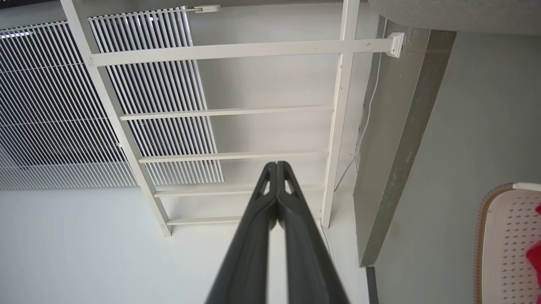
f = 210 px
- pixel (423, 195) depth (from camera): 659 millimeters.
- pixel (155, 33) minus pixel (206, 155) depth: -167 millimeters.
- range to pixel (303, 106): 755 millimeters.
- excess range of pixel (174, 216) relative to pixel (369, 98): 220 millimeters.
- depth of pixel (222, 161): 1153 millimeters.
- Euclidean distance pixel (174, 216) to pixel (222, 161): 380 millimeters.
